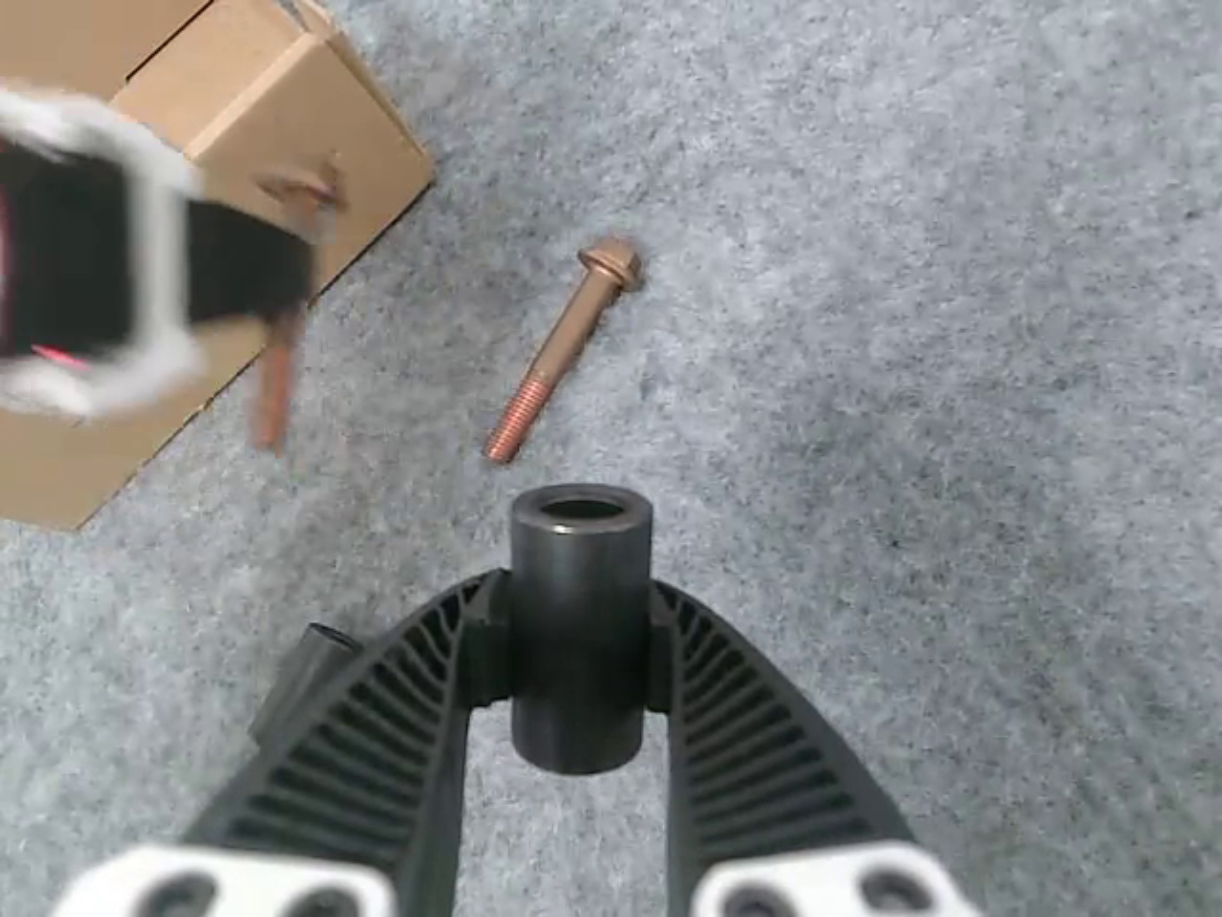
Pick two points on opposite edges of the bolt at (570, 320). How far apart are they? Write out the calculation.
Actual span ≈ 6.3 cm
Endpoints: (503, 414), (627, 243)
Span in the image = √((627 - 503)² + (414 - 243)²) = 211 px
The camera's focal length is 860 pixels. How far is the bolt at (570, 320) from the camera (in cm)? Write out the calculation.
Distance = focal length · actual span / span in the image = 860 · 6.3 / 211 = 25.7 cm
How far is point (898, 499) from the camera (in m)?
0.220
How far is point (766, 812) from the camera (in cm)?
8.6
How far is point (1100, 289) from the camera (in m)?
0.222
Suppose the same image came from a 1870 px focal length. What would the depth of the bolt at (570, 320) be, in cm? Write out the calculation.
Distance = focal length · actual span / span in the image = 1870 · 6.3 / 211 = 55.8 cm
